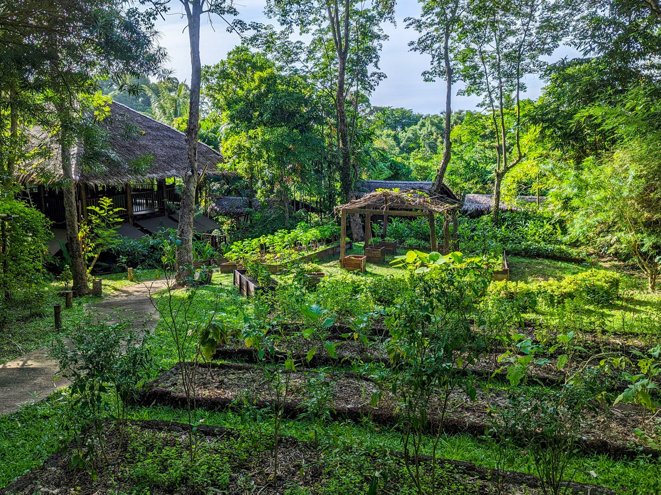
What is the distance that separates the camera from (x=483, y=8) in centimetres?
1497

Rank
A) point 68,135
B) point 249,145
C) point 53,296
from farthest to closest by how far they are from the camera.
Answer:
point 249,145 > point 53,296 > point 68,135

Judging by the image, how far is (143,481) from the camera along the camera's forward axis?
2703 mm

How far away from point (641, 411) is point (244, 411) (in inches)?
139

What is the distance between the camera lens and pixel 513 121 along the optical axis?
816 inches

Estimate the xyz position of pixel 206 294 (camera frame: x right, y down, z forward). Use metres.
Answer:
(-2.41, 0.91, 8.53)

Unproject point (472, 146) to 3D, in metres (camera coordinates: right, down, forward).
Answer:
(8.48, -6.03, 26.75)

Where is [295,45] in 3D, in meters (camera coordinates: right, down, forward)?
(-1.38, -7.88, 17.17)

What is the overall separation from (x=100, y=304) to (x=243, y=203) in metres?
9.59

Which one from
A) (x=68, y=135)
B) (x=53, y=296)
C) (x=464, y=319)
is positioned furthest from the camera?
(x=53, y=296)

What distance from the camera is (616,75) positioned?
13043mm

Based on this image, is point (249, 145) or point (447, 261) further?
point (249, 145)

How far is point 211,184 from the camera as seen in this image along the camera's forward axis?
17.5 meters

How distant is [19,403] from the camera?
4.10m

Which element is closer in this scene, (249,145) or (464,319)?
(464,319)

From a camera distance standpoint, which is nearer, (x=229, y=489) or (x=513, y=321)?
(x=229, y=489)

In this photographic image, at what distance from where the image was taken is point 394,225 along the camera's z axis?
15.7 m

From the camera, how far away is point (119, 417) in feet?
11.0

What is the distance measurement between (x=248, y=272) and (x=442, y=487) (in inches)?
260

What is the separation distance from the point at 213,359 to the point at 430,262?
3.48 metres

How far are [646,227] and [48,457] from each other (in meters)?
11.1

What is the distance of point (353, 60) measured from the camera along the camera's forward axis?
17.3 m

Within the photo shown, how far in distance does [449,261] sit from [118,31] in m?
5.61
